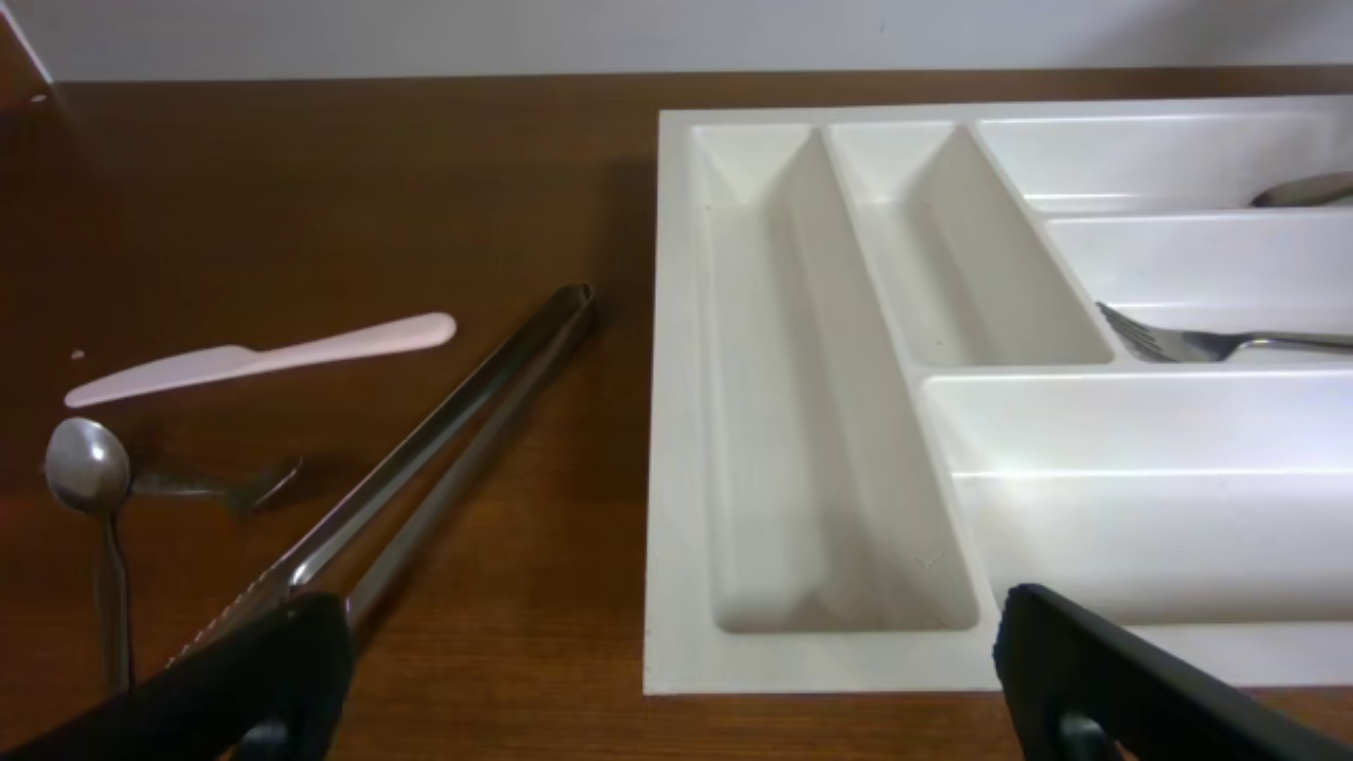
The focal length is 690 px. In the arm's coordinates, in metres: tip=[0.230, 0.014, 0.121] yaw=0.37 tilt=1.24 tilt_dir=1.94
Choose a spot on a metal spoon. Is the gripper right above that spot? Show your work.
Metal spoon: at (87, 455)
Spot straight below the gripper: below the image
Error right in the image ~ -0.234 m
Error up in the image ~ 0.125 m
Image right, in the arm's axes = (cos(yaw), sin(yaw)) = (cos(0.37), sin(0.37)) = (0.932, 0.362)
Image up, in the arm's axes = (-sin(yaw), cos(yaw)) = (-0.362, 0.932)
Move = error right * image right + error up * image up = -0.234 * (0.932, 0.362) + 0.125 * (-0.362, 0.932) = (-0.263, 0.032) m
Goal = tip + move = (0.230, 0.014) + (-0.263, 0.032) = (-0.033, 0.046) m
Length of the move = sqrt((-0.263)**2 + 0.032**2) = 0.265 m
Lined up (within 0.02 m)? 0.265 >= 0.02, so no
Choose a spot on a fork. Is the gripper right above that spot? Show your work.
Fork: at (1168, 345)
Spot straight below the gripper: below the image
Error right in the image ~ 0.232 m
Error up in the image ~ 0.199 m
Image right, in the arm's axes = (cos(yaw), sin(yaw)) = (cos(0.37), sin(0.37)) = (0.932, 0.362)
Image up, in the arm's axes = (-sin(yaw), cos(yaw)) = (-0.362, 0.932)
Move = error right * image right + error up * image up = 0.232 * (0.932, 0.362) + 0.199 * (-0.362, 0.932) = (0.144, 0.269) m
Goal = tip + move = (0.230, 0.014) + (0.144, 0.269) = (0.374, 0.283) m
Length of the move = sqrt(0.144**2 + 0.269**2) = 0.305 m
Lined up (within 0.02 m)? 0.305 >= 0.02, so no
